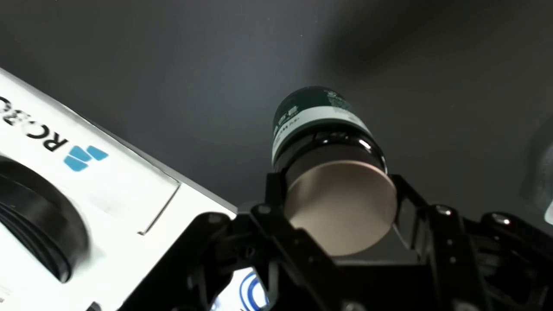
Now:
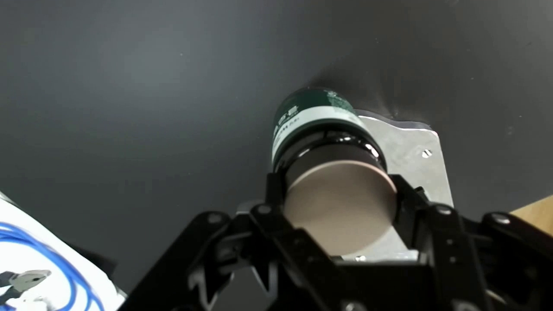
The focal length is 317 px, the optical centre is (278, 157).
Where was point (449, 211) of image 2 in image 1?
on the gripper
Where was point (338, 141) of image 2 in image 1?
moved
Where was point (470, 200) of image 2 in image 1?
out of view
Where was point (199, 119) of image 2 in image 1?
[468, 150]
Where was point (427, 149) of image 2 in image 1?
out of view
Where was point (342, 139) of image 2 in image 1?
moved
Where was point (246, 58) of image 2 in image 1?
[515, 89]
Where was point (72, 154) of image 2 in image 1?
hidden
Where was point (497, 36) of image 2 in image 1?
out of view
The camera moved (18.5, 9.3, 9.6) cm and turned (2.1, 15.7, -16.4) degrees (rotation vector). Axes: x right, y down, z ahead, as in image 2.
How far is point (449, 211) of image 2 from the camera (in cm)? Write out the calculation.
Same point in image 1: it moves with the camera, so can't triangulate
Depth by eye ~ 12.2 cm
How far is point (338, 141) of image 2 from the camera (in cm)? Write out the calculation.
Same point in image 1: it moved, so can't triangulate
Depth by eye ~ 16.3 cm
